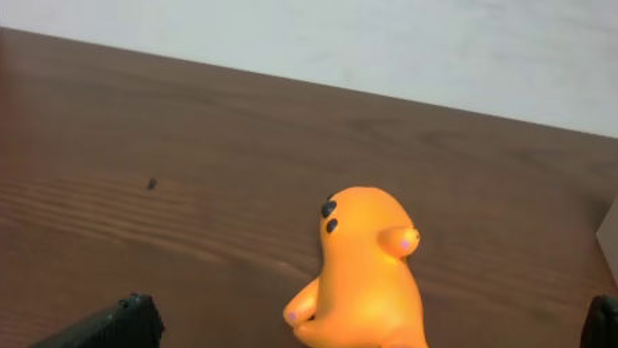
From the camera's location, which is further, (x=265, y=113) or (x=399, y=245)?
(x=265, y=113)

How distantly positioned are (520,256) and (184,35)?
50.5 cm

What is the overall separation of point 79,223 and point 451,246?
11.38 inches

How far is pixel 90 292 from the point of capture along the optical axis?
0.994 feet

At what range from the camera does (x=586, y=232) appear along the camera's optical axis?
1.287ft

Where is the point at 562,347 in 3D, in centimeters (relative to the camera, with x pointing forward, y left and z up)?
(28.7, -17.2, -11.8)

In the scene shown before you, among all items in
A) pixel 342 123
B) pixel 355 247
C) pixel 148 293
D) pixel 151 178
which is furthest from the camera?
pixel 342 123

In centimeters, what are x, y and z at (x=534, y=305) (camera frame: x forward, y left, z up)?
(31.6, -16.7, -9.8)

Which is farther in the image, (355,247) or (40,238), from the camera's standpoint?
(40,238)

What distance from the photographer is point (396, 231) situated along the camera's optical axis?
255mm

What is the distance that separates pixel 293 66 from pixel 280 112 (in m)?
0.108

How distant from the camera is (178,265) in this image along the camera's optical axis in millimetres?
327

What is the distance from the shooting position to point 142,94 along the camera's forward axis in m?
0.539

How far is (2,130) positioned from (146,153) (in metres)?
0.137

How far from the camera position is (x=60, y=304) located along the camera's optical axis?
0.294 meters

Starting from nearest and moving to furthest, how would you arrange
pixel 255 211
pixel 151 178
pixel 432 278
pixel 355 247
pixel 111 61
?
1. pixel 355 247
2. pixel 432 278
3. pixel 255 211
4. pixel 151 178
5. pixel 111 61

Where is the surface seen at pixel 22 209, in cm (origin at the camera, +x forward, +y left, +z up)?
(36.3, 21.3, -2.6)

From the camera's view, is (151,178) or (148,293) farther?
(151,178)

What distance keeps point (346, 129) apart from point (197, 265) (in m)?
0.254

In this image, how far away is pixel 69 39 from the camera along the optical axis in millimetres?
664

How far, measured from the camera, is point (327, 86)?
61.1 cm

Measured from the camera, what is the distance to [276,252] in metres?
0.344

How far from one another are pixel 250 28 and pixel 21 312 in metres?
0.424
